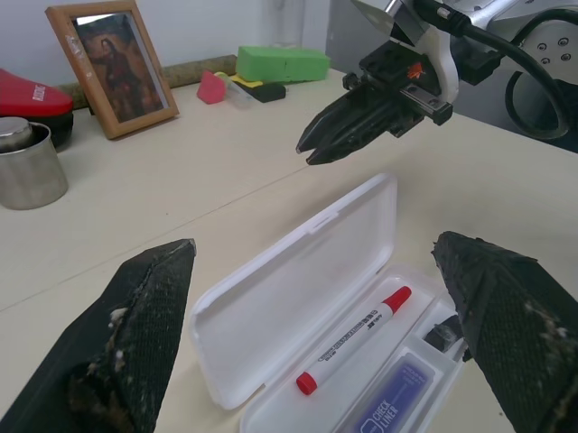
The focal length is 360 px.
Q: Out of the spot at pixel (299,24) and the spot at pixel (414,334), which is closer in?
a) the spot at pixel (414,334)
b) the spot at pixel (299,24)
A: a) the spot at pixel (414,334)
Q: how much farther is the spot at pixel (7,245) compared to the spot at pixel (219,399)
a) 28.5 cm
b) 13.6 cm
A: b) 13.6 cm
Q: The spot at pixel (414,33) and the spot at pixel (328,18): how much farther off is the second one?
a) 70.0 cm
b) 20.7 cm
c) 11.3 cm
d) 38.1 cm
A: a) 70.0 cm
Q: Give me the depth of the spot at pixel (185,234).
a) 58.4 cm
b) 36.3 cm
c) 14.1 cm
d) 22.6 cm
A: b) 36.3 cm
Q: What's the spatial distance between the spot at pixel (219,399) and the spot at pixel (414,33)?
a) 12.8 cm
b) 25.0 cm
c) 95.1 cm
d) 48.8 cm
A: b) 25.0 cm
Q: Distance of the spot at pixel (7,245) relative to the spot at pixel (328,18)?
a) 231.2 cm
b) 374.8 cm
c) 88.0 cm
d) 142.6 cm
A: c) 88.0 cm
